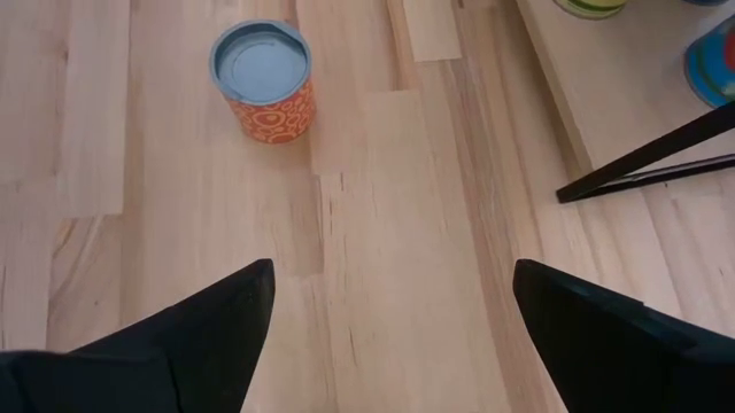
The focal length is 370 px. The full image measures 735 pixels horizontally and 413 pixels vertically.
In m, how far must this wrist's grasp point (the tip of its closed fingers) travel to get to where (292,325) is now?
0.167

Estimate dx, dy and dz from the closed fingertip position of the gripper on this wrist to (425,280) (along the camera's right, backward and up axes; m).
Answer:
(0.033, -0.157, -0.033)

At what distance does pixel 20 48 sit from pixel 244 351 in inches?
14.32

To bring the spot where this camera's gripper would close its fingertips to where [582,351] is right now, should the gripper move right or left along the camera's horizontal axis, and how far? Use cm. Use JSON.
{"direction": "right", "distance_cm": 3.6}

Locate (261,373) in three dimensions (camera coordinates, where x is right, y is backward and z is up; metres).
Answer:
(-0.068, -0.244, -0.109)

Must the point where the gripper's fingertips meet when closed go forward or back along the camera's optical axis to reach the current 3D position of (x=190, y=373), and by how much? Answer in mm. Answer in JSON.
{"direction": "back", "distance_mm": 46}

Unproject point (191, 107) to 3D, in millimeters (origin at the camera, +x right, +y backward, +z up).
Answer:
(-136, -290, 80)

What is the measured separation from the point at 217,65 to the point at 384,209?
0.149 metres

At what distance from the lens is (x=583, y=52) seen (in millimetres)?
271

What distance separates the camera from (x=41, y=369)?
37 mm

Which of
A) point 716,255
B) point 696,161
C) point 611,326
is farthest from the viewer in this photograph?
point 716,255

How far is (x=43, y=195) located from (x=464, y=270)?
31.0 cm

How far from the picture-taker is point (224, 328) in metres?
0.074

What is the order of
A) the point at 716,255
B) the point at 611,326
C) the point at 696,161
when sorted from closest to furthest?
the point at 611,326
the point at 696,161
the point at 716,255

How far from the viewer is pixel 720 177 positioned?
30.2 centimetres

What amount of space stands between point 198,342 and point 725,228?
386mm

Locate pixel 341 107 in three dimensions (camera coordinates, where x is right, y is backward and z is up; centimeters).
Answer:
(-1.8, -29.8, 8.1)

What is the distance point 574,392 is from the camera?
0.267ft

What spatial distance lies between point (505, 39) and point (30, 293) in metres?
0.412

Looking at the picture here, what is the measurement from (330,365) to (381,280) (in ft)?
0.218

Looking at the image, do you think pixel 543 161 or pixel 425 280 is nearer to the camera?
pixel 425 280

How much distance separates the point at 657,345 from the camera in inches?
2.39

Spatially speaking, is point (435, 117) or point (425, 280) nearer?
point (425, 280)

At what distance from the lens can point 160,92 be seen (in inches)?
11.50

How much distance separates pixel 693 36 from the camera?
0.918 feet

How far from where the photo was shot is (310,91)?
26.4 cm

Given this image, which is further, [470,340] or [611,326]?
[470,340]
